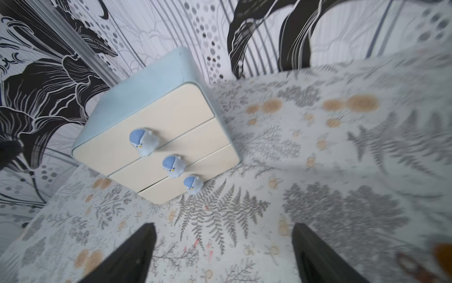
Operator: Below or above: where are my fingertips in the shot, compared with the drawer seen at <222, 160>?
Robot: below
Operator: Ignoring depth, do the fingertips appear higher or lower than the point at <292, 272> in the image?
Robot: higher
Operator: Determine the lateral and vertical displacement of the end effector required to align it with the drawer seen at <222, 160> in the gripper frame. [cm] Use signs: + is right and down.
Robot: -0.5, 5.3
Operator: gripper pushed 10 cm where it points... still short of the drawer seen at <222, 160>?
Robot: yes
